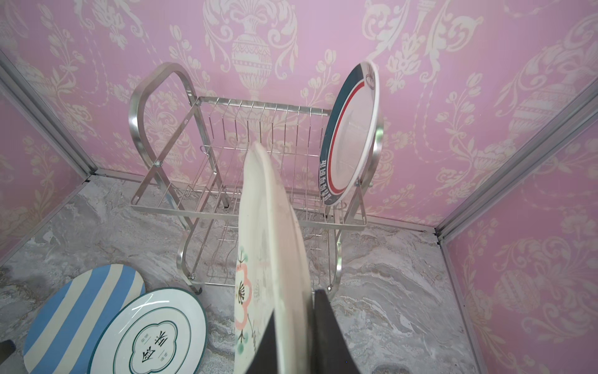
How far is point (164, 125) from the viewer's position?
0.561 m

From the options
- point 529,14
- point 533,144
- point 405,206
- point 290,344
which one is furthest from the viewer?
point 405,206

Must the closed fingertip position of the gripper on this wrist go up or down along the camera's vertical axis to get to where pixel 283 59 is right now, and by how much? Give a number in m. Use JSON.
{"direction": "up", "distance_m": 0.272}

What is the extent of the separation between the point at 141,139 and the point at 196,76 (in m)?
0.248

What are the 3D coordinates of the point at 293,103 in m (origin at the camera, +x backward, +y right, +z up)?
(-0.465, -0.016, 0.162)

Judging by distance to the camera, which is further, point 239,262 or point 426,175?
point 426,175

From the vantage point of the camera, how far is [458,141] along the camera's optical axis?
0.466 metres

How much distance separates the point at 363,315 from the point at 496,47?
0.551 metres

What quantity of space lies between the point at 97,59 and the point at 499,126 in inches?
34.12

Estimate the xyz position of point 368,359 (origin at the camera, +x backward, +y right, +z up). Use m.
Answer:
(-0.445, 0.144, -0.353)

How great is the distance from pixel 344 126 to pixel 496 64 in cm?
27.4

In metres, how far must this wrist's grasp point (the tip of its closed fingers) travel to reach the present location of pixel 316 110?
0.412

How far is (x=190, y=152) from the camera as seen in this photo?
24.33 inches

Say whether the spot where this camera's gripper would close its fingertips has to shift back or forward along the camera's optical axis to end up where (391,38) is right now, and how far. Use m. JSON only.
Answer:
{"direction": "forward", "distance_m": 0.259}

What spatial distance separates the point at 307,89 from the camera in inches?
17.17

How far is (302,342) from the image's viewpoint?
70 mm

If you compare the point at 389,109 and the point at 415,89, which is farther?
the point at 389,109

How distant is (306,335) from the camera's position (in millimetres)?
73

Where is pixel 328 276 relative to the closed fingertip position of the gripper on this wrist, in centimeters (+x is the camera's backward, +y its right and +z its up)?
(-45.4, 7.5, -18.0)

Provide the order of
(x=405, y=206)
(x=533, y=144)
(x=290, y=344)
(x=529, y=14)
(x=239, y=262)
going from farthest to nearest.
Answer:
(x=405, y=206)
(x=533, y=144)
(x=529, y=14)
(x=239, y=262)
(x=290, y=344)

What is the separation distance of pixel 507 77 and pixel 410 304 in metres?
0.490

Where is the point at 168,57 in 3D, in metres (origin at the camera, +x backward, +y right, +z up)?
(-0.434, -0.275, 0.241)

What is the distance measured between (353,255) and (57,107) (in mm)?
898

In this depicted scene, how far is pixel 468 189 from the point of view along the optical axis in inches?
22.09

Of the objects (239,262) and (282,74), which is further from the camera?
(282,74)

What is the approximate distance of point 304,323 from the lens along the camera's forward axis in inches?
2.97

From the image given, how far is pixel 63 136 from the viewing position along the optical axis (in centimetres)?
62.6
